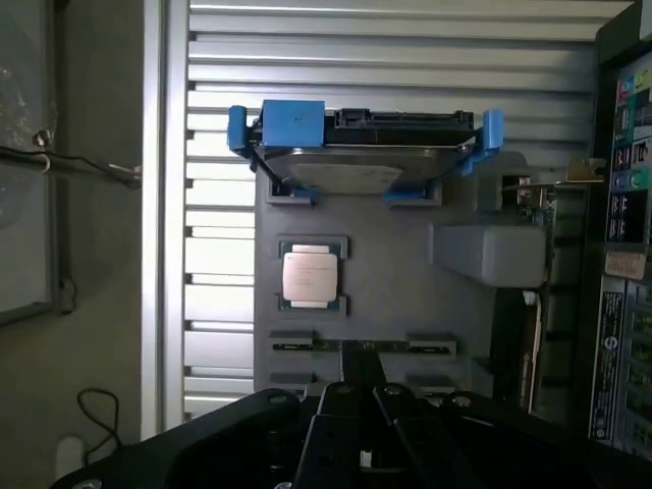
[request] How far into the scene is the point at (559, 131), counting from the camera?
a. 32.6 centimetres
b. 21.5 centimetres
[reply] a. 32.6 centimetres
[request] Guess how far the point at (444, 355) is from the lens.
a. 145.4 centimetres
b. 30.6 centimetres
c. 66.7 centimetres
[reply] b. 30.6 centimetres
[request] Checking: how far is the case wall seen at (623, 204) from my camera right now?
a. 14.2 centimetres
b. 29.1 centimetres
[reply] b. 29.1 centimetres
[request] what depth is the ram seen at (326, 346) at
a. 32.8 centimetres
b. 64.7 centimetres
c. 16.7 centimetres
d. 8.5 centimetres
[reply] a. 32.8 centimetres
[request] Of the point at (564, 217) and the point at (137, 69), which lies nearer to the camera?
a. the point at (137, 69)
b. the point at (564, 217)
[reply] b. the point at (564, 217)
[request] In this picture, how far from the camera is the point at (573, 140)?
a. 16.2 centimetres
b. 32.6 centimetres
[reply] b. 32.6 centimetres
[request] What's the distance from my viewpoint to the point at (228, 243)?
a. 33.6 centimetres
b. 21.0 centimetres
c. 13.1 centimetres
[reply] a. 33.6 centimetres
